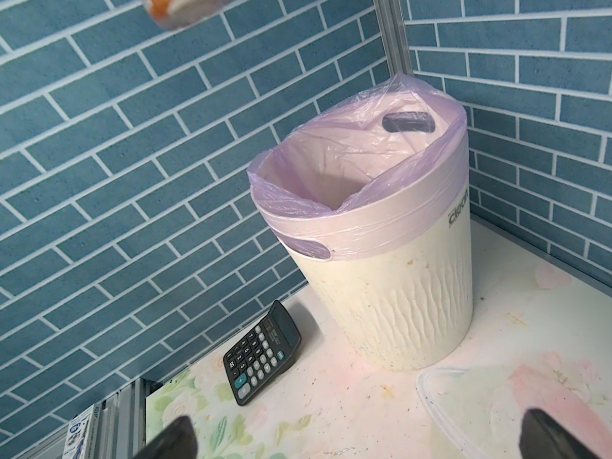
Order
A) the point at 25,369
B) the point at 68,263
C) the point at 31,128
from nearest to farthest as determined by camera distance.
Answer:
the point at 31,128 < the point at 68,263 < the point at 25,369

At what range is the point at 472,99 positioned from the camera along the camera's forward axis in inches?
20.56

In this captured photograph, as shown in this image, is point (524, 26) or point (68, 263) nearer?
point (524, 26)

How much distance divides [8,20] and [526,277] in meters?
0.766

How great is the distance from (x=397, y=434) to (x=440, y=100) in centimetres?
40.1

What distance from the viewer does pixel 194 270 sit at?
65.7 centimetres

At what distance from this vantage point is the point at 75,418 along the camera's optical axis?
0.693 metres

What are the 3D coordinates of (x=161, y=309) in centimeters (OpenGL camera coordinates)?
(-26.4, -14.3, -66.5)

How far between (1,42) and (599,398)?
814 mm

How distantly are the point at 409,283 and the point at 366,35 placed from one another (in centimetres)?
46.2

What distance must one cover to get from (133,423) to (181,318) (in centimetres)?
18.1

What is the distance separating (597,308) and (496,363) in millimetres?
165

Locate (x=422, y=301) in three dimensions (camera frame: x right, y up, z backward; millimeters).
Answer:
(141, -82, -375)

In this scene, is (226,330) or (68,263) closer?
(68,263)

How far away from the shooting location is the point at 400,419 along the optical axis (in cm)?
42.8

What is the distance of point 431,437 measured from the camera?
396mm

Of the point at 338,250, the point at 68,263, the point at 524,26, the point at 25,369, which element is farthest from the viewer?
the point at 25,369

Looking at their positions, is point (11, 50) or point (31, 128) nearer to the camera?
point (11, 50)

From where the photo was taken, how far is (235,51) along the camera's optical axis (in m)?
0.540

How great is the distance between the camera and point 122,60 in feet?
1.627

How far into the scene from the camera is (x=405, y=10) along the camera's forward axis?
569 mm

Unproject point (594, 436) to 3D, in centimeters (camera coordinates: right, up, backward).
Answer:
(32.7, -22.0, -31.9)

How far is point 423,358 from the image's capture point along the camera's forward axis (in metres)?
0.445
